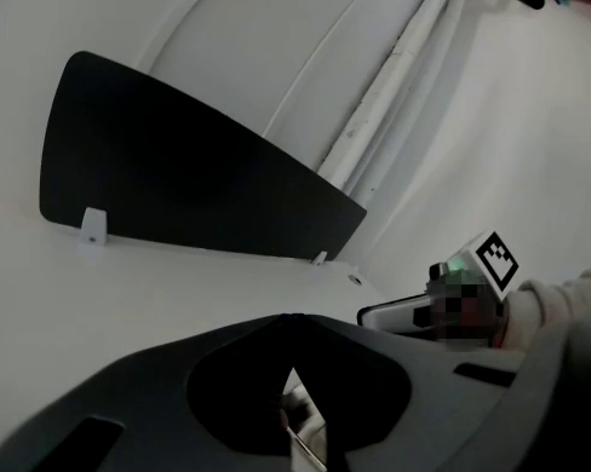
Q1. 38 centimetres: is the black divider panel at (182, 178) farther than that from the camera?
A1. No

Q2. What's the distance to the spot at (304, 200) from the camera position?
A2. 44.6 centimetres

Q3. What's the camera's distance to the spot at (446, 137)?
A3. 73.4 centimetres

